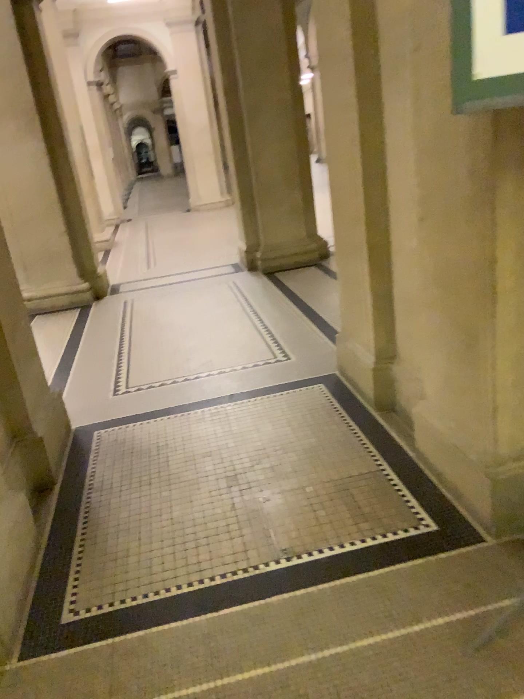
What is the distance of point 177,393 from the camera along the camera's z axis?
3.64 metres

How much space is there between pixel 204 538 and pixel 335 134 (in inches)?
77.2

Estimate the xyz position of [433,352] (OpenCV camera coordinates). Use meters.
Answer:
(0.69, 0.04, 2.29)

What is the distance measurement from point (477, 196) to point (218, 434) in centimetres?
182

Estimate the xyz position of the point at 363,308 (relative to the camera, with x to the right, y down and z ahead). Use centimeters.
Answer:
(55, -18, 312)

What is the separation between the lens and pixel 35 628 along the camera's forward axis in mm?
1919

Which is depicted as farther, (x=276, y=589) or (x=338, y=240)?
(x=338, y=240)

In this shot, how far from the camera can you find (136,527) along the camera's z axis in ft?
7.78

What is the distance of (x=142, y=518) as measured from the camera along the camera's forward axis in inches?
95.3

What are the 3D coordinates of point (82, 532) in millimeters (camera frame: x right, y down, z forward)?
(-739, 787, 2389)

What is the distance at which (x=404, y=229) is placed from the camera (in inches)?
99.6

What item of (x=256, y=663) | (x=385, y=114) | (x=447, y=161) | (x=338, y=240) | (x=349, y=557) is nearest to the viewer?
(x=256, y=663)

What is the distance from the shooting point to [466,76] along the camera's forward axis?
1278 millimetres

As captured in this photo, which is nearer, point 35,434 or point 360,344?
point 35,434

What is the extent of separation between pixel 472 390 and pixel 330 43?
1.80m

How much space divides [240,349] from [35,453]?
71.5 inches

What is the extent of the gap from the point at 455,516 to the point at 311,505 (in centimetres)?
56

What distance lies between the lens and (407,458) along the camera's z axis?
2.56 meters

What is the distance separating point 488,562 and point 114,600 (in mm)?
1269

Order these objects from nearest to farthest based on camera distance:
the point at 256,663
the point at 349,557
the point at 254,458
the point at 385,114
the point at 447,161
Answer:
1. the point at 256,663
2. the point at 447,161
3. the point at 349,557
4. the point at 385,114
5. the point at 254,458

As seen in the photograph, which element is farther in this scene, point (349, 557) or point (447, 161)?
point (349, 557)

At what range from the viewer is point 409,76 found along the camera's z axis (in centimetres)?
214

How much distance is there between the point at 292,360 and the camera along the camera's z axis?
12.8 feet
